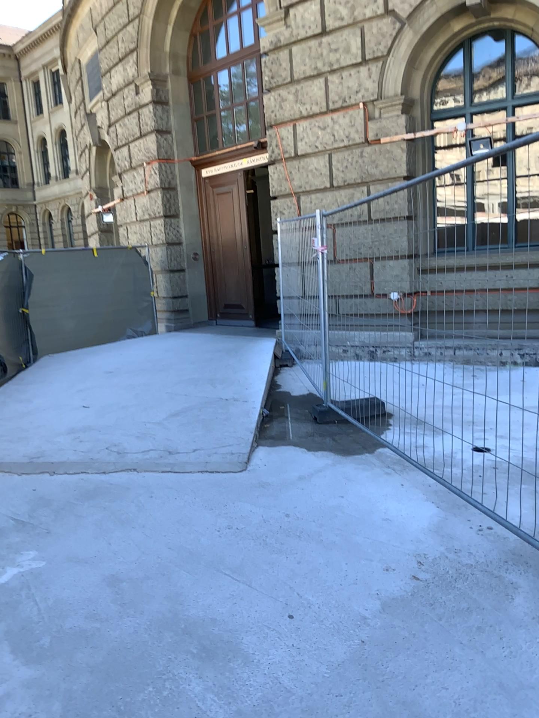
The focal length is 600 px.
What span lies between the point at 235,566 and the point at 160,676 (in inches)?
32.5

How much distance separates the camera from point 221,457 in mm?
4652

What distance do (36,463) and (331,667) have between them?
10.9 feet

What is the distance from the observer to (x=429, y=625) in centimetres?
239

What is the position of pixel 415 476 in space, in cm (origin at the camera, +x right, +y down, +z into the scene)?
(100, 83, 416)

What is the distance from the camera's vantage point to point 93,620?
2.53 m

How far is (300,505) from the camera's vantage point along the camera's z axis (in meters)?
3.70

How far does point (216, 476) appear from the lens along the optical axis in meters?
4.31

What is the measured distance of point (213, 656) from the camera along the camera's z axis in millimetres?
2254

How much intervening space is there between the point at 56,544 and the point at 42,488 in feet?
3.35

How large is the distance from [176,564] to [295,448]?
78.6 inches

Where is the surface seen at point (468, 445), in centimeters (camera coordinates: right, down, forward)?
(147, 66, 445)

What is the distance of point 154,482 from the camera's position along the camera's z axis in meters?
4.23

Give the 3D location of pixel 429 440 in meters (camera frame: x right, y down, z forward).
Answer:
(1.27, 0.67, 4.78)

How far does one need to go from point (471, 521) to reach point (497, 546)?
0.34m

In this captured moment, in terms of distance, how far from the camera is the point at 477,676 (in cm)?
209

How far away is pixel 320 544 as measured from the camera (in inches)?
124
